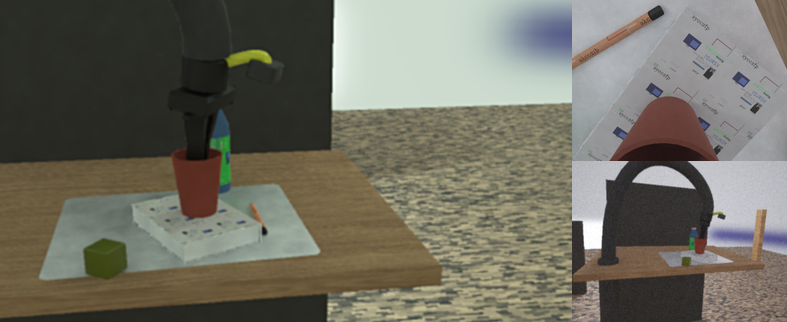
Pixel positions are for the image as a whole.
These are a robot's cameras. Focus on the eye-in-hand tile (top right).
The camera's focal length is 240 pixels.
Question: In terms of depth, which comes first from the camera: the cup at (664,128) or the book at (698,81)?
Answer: the cup

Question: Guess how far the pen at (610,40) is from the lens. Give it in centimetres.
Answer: 21 cm

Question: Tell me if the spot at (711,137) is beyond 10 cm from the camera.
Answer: yes

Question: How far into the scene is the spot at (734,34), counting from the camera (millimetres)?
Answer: 221 mm

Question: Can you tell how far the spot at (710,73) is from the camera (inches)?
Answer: 8 in

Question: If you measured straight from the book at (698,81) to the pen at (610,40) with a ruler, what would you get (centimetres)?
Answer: 9 cm

